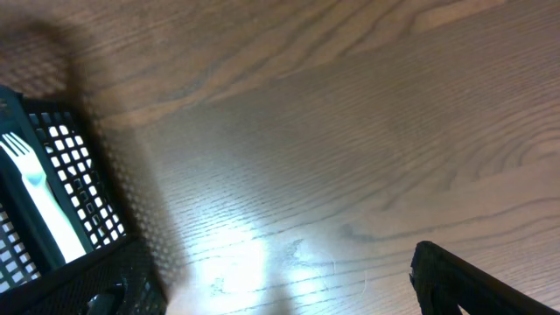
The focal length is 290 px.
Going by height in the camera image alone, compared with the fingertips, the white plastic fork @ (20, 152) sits higher.
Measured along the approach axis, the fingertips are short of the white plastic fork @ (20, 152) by 18.0 centimeters.
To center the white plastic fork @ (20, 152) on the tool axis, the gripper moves 25.5 centimeters to the left and 4.1 centimeters down.
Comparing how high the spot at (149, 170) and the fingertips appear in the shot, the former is higher.
